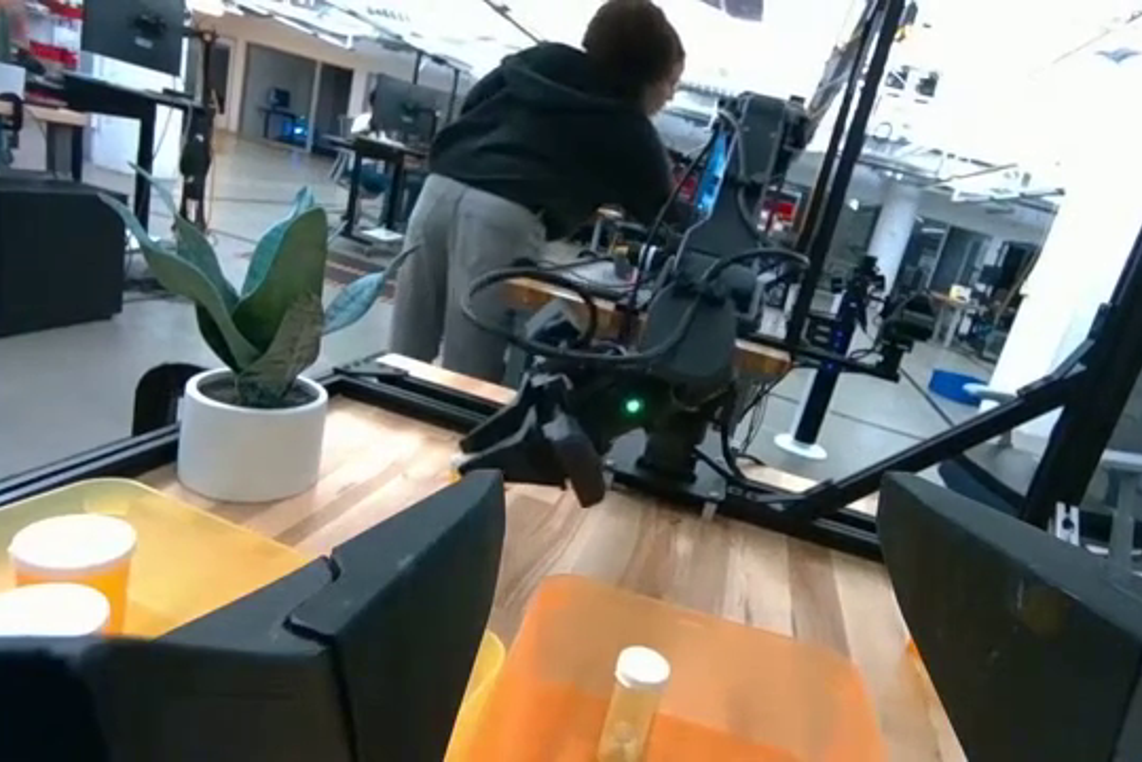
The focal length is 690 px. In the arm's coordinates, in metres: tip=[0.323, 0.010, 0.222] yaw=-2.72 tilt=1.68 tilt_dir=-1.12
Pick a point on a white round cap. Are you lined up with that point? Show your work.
White round cap: pixel (72, 542)
Where the gripper would land if lowered straight down: below the image
Offset right in the image ≈ -0.248 m
Offset up in the image ≈ 0.191 m
Image right, in the arm's axes = (cos(yaw), sin(yaw)) = (cos(-2.72), sin(-2.72)) = (-0.912, -0.409)
Image up, in the arm's axes = (-sin(yaw), cos(yaw)) = (0.409, -0.912)
Move = offset right × image right + offset up × image up = -0.248 × (-0.912, -0.409) + 0.191 × (0.409, -0.912) = (0.304, -0.073) m
Target = tip + move = (0.323, 0.010) + (0.304, -0.073) = (0.627, -0.063) m
Distance to move = √(0.304² + (-0.073)²) = 0.313 m
Lined up (within 0.02 m)? 0.313 ≥ 0.02, so no
